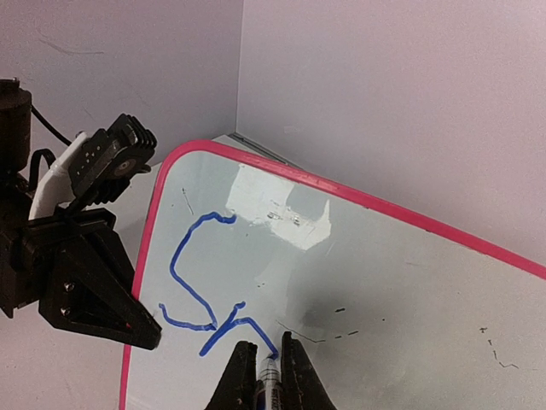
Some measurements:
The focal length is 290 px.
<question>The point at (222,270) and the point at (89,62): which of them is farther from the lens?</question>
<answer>the point at (89,62)</answer>
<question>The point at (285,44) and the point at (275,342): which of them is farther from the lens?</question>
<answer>the point at (285,44)</answer>
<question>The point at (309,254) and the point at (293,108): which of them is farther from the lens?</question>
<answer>the point at (293,108)</answer>
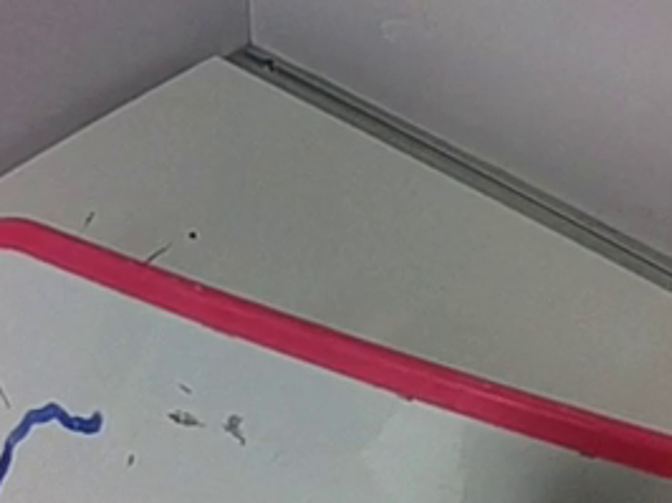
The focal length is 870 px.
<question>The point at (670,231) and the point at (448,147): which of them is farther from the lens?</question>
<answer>the point at (448,147)</answer>
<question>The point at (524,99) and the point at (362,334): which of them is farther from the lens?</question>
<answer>the point at (524,99)</answer>
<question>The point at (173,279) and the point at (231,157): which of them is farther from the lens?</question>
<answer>the point at (231,157)</answer>
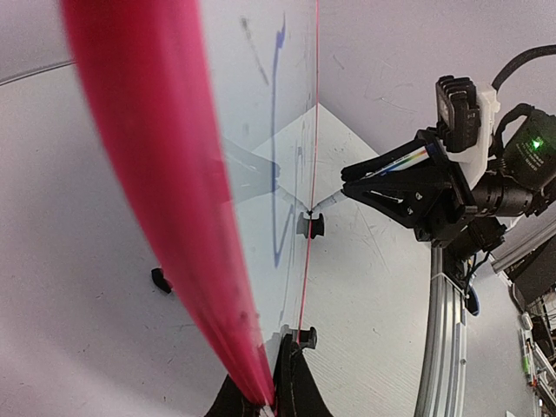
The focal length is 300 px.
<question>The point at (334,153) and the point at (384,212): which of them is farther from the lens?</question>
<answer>the point at (334,153)</answer>
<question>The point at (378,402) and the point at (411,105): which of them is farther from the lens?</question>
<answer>the point at (411,105)</answer>
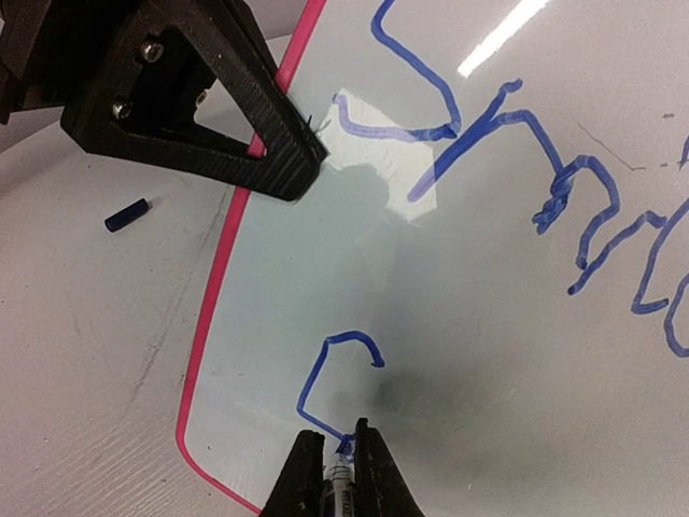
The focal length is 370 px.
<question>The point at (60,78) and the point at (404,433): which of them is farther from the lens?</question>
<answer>the point at (404,433)</answer>
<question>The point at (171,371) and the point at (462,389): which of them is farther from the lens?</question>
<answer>the point at (171,371)</answer>
